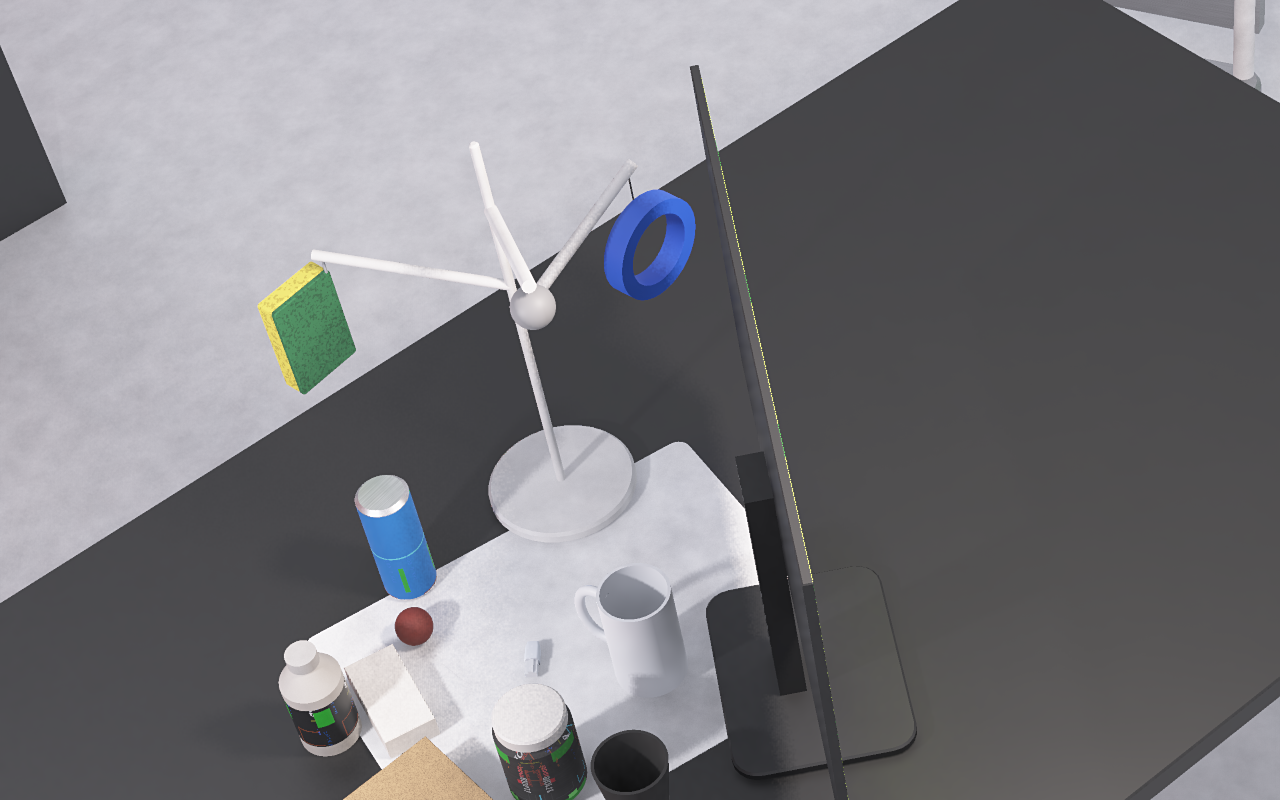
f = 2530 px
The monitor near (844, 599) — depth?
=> 239 cm
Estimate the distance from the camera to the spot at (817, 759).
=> 227 cm
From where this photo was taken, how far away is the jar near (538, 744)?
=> 222 cm
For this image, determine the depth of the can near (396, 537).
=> 241 cm
